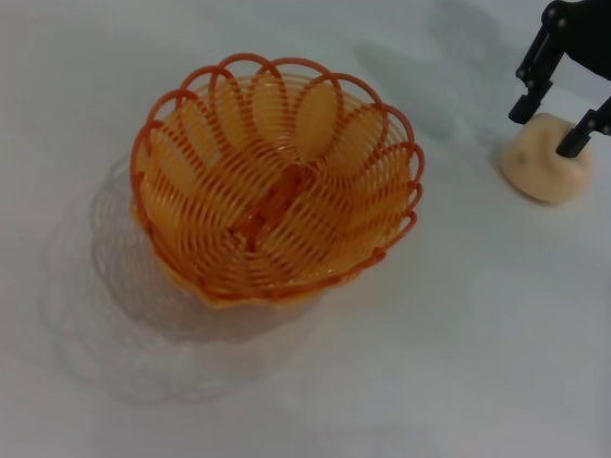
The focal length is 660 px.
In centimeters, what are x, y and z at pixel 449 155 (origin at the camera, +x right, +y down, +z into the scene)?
(9.6, -5.0, 44.6)

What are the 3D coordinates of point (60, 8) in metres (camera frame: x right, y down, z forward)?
(-0.152, -0.137, 0.408)

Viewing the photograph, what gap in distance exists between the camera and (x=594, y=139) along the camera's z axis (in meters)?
0.519

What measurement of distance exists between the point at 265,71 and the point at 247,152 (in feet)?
0.158

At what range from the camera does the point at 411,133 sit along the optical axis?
363mm

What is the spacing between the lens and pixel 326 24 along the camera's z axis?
50.0 cm

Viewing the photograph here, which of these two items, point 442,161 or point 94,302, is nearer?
point 94,302

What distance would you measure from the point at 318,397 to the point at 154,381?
0.237 ft

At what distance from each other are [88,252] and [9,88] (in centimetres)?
11.4

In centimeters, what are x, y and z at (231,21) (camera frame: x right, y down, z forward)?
(-5.2, -14.5, 46.1)

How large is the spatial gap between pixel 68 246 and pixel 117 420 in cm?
8.6

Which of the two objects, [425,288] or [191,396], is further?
[425,288]

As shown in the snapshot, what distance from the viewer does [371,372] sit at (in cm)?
31.4

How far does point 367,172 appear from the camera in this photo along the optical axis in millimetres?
366

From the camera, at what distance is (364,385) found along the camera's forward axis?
1.008 feet

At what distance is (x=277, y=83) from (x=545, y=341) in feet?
0.664

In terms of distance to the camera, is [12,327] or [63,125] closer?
[12,327]

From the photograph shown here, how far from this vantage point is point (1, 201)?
30.5cm

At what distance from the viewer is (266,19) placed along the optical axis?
478 mm

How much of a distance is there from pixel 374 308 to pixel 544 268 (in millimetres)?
126

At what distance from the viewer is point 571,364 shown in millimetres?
360
